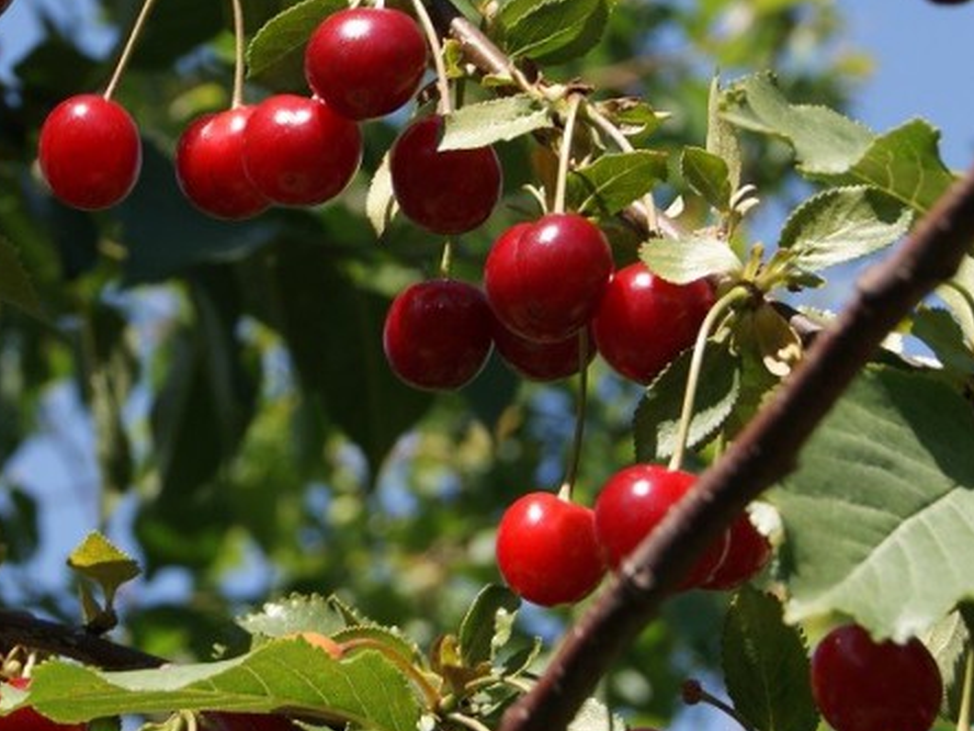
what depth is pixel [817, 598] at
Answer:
0.436 m.
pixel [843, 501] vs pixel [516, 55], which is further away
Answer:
Pixel [516, 55].
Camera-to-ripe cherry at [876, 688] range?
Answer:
0.474 m.
